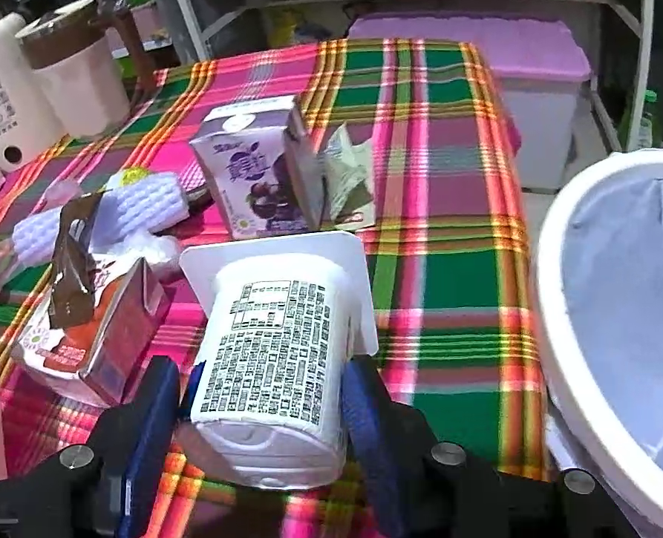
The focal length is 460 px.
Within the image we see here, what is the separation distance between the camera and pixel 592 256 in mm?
252

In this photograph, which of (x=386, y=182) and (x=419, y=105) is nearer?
(x=386, y=182)

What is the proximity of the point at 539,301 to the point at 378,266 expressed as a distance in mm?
82

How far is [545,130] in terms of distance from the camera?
832mm

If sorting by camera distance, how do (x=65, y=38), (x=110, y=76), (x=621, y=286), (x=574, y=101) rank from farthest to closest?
(x=574, y=101)
(x=110, y=76)
(x=65, y=38)
(x=621, y=286)

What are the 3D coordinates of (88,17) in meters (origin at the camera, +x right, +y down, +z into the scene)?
(-0.216, -0.235, 0.332)

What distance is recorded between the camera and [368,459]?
0.302 ft

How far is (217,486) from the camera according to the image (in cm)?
16.1

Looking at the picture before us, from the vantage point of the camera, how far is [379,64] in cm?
38.9

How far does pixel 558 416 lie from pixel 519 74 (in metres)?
0.762

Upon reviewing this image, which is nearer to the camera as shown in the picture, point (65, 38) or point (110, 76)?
point (65, 38)

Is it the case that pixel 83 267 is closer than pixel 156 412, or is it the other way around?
pixel 156 412

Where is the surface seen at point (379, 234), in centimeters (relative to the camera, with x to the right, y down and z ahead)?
(2.5, -1.8, 24.3)

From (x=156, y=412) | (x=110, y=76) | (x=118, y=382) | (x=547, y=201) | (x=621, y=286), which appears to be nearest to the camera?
(x=156, y=412)

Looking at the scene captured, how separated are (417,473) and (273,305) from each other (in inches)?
2.58

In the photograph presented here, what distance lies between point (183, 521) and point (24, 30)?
446 millimetres

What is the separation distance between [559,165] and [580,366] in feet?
2.873

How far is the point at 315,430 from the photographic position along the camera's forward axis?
0.106 m

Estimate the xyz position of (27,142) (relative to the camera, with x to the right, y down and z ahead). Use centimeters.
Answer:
(-32.0, -13.6, 39.6)

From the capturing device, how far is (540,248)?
8.13 inches

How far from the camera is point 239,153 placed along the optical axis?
0.700 ft

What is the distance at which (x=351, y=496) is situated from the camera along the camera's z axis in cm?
15.3

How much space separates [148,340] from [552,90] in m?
0.837
